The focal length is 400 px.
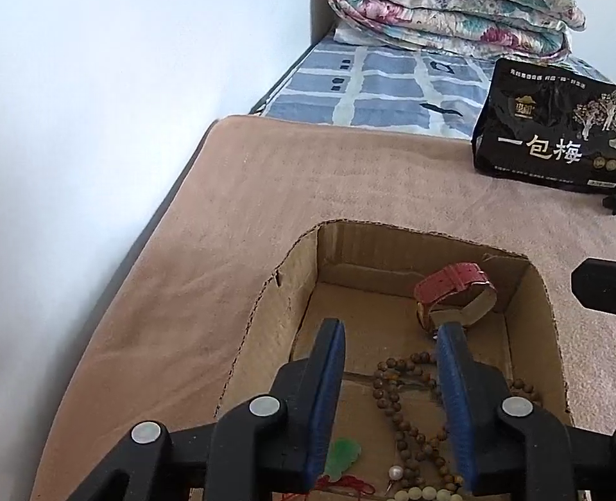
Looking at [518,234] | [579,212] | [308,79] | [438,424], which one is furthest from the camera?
[308,79]

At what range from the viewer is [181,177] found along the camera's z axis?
17.82 inches

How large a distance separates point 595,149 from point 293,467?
0.497 metres

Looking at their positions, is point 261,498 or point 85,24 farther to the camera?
point 85,24

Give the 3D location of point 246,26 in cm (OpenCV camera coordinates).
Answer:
(-11.2, -34.8, 55.3)

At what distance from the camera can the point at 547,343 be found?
20.6 centimetres

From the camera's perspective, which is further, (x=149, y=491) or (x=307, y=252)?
(x=307, y=252)

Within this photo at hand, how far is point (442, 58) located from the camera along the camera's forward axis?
913 millimetres

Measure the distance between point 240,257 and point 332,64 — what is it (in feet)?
2.225

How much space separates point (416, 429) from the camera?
215 mm

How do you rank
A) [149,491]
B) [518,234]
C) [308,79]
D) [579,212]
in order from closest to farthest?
[149,491] → [518,234] → [579,212] → [308,79]

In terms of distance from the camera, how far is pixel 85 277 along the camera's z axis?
30.0 cm

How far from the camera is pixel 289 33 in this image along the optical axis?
0.784 m

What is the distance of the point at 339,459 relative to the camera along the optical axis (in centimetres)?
20.8

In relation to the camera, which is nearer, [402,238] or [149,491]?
[149,491]

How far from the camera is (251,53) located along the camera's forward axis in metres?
0.605

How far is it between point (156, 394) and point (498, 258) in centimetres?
25.7

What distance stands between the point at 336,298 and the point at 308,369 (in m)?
0.205

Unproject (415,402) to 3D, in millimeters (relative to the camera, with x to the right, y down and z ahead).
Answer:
(65, 98, 234)

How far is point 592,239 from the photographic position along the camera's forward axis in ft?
1.161

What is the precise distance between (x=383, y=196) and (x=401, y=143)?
0.120m

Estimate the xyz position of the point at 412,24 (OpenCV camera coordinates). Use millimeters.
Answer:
(254, -601, 903)

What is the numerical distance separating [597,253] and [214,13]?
1.784ft
